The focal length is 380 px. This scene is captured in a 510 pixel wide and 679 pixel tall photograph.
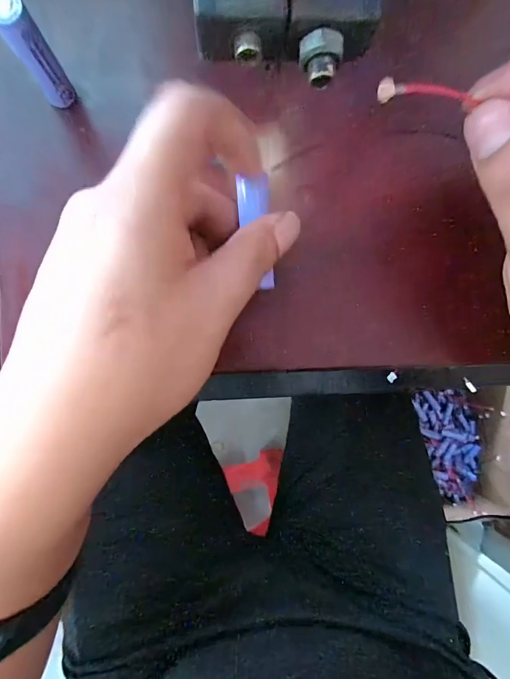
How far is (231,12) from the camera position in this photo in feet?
0.390

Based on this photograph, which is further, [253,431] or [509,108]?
[253,431]

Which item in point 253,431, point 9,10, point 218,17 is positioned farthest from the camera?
point 253,431

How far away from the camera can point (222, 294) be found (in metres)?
0.142

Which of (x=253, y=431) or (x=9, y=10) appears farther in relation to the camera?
(x=253, y=431)

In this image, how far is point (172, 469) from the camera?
1.470 ft

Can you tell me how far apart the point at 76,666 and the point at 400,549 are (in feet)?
1.170

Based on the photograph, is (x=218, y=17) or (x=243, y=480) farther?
(x=243, y=480)

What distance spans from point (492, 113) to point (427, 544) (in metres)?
0.446

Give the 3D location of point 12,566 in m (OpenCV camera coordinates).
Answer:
(-0.089, 0.084, 0.135)

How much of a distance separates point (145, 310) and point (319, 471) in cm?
42.2

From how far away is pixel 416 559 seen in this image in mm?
425

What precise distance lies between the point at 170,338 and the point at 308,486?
414 millimetres

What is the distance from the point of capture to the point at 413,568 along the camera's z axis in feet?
1.383

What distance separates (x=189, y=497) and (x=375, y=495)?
22.4cm

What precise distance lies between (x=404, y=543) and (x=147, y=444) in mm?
319

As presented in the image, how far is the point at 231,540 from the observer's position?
439 millimetres

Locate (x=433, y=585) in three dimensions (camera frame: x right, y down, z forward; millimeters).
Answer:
(194, 269, 411)

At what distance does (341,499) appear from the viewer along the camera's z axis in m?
0.466

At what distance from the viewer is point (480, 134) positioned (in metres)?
0.135

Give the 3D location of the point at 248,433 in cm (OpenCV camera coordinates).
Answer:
(-1.7, 24.2, 96.4)

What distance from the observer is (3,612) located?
0.443 feet

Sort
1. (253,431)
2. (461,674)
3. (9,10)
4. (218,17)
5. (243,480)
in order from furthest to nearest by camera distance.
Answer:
(253,431)
(243,480)
(461,674)
(9,10)
(218,17)
